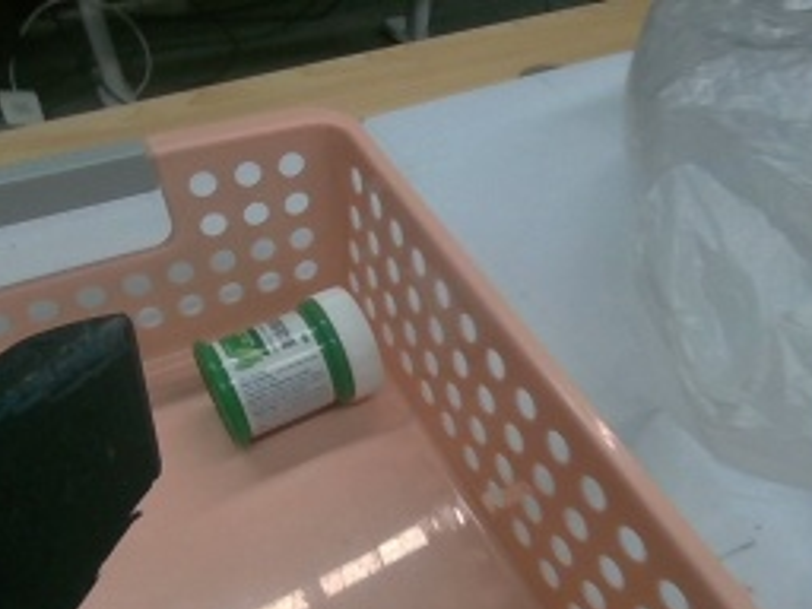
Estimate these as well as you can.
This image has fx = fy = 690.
- wondering how long the small jar is
Measure in millimetres.
- Along its longest axis, the small jar measures 55 mm.
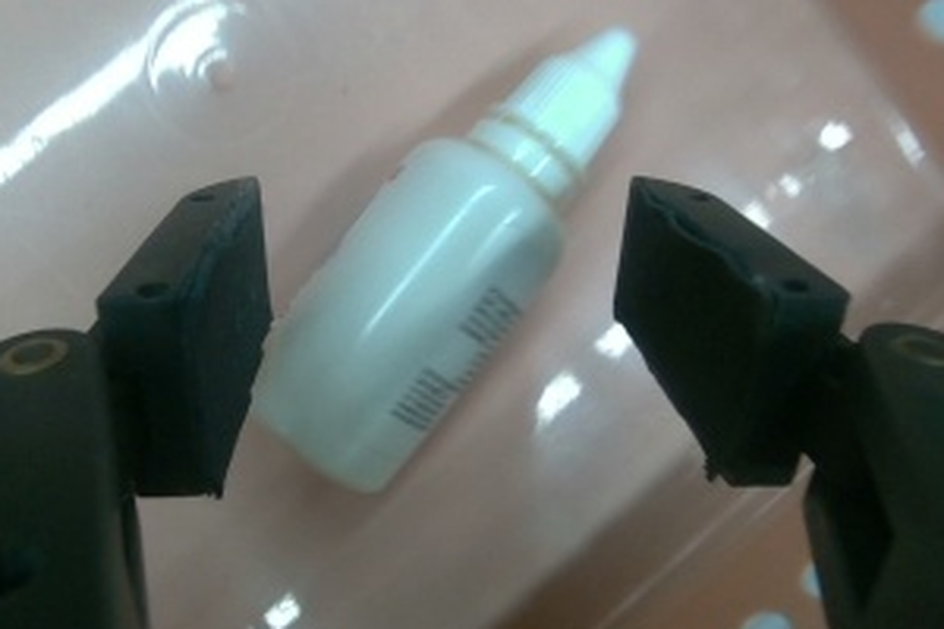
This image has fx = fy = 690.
- wondering how long the white dropper bottle is
Measure in millimetres.
- Along its longest axis, the white dropper bottle measures 95 mm.
